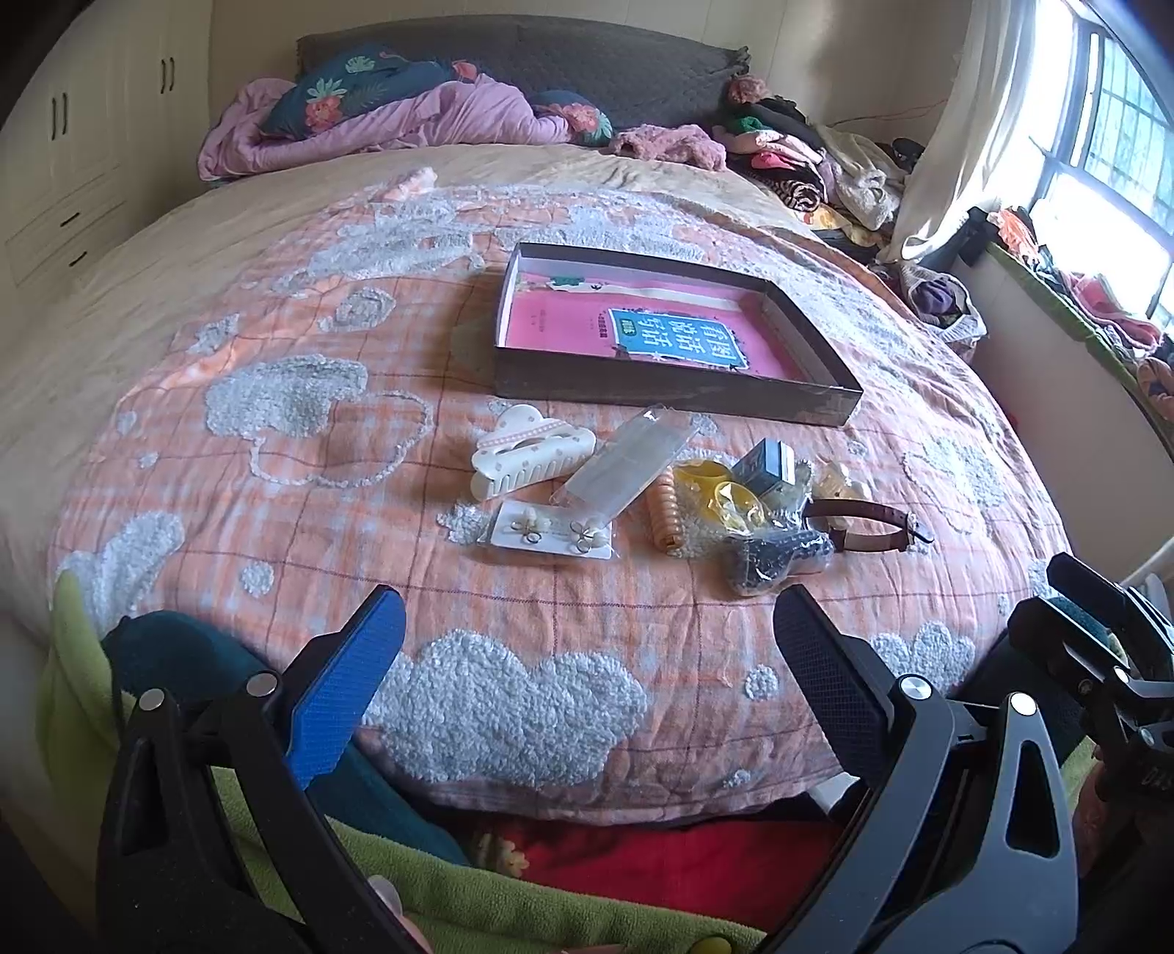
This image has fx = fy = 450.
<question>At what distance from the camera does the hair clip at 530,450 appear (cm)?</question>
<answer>25.0 centimeters</answer>
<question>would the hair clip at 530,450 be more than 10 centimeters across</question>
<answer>no</answer>
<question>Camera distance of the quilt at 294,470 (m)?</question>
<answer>0.248 meters</answer>
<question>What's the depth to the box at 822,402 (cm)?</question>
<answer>33.2 centimeters</answer>
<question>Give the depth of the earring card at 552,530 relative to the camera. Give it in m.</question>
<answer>0.242 meters</answer>
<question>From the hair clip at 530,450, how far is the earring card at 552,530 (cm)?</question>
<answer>4.6 centimeters</answer>
